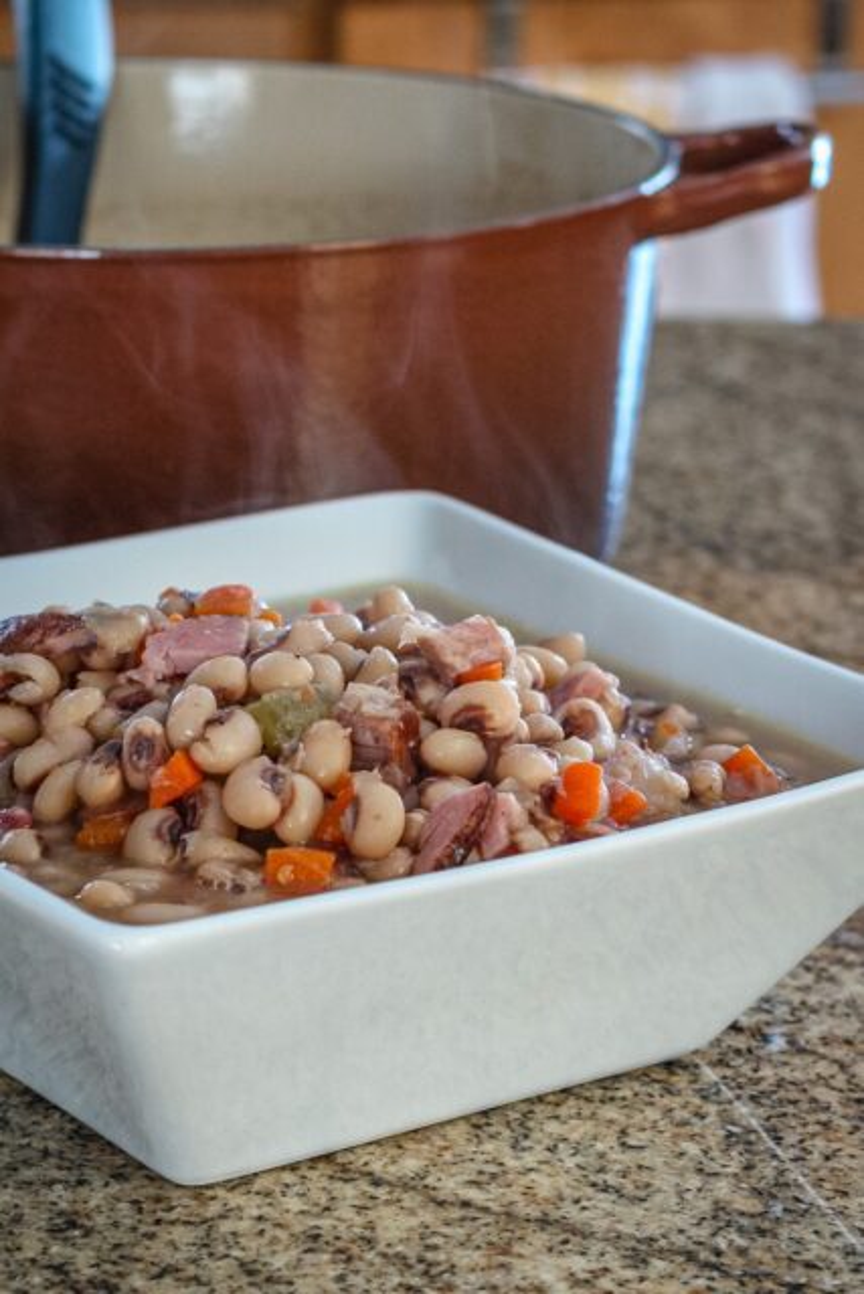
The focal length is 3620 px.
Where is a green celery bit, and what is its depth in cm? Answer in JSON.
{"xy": [290, 714], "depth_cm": 55.9}
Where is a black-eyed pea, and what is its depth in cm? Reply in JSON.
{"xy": [373, 817], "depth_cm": 53.5}
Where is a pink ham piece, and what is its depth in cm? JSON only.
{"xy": [193, 645], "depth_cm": 57.5}
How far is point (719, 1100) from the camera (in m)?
0.563
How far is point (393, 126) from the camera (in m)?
0.842
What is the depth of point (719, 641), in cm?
61.6
